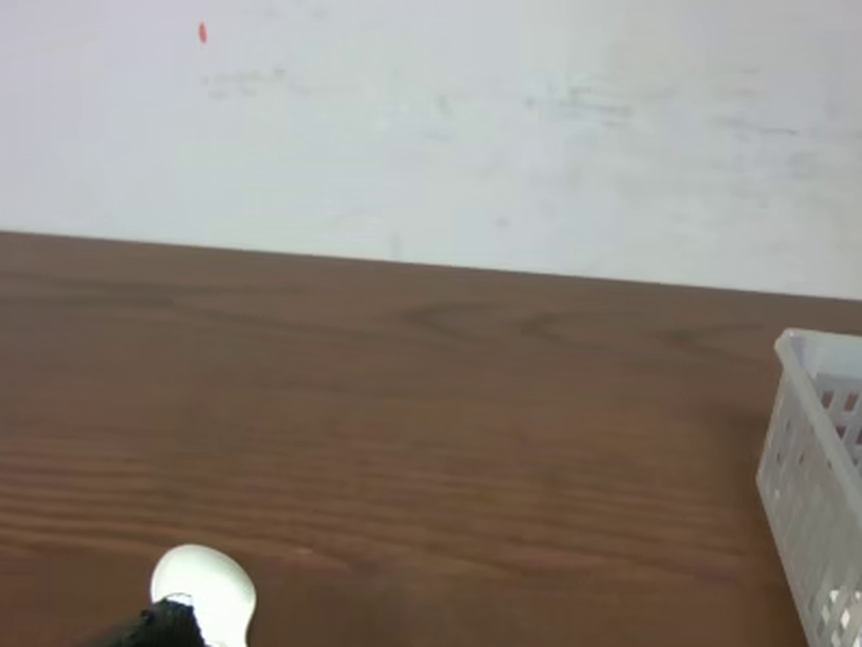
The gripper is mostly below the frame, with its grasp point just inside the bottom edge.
1. What is the Euclidean distance from the gripper fingertips to the spoon at pixel (200, 578) in cm?
25.3cm
